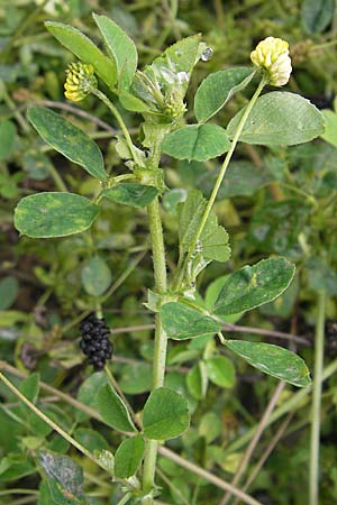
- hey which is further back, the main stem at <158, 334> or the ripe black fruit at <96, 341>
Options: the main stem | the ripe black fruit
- the ripe black fruit
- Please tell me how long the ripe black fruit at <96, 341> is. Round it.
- 1 centimetre
